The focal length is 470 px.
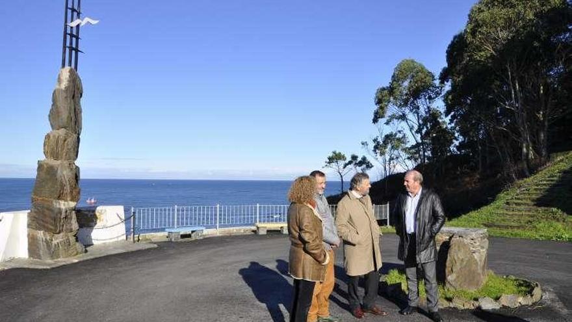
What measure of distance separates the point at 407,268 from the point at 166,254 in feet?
23.7

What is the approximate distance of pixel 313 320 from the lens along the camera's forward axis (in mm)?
5309

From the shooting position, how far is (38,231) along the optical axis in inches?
396

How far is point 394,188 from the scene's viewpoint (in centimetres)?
4266

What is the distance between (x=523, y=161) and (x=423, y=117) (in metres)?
10.8

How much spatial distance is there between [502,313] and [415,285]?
1.17m

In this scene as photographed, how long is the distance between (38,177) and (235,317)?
6.58 metres

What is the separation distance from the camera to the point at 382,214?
22578 millimetres

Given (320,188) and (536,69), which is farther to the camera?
(536,69)

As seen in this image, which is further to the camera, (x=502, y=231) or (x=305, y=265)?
(x=502, y=231)

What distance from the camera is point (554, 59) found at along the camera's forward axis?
24.4 metres

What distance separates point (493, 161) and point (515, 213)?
71.4 feet

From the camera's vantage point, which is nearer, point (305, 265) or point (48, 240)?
point (305, 265)

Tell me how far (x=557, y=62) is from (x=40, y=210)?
25087 millimetres

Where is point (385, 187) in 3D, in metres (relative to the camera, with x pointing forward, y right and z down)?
(43.94, 9.18, 2.47)

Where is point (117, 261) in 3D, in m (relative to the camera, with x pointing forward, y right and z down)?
(10.33, -3.67, 2.19)

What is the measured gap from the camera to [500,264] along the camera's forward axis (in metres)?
10.1

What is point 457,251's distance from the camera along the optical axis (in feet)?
22.1

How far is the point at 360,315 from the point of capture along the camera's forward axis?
593cm

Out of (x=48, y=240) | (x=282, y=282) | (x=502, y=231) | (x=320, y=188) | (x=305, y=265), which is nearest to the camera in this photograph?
(x=305, y=265)

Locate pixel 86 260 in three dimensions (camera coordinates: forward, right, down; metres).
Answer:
(10.34, -4.36, 2.17)

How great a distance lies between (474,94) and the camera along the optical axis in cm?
2789

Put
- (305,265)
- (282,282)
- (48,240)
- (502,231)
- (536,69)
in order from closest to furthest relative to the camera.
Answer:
(305,265) < (282,282) < (48,240) < (502,231) < (536,69)
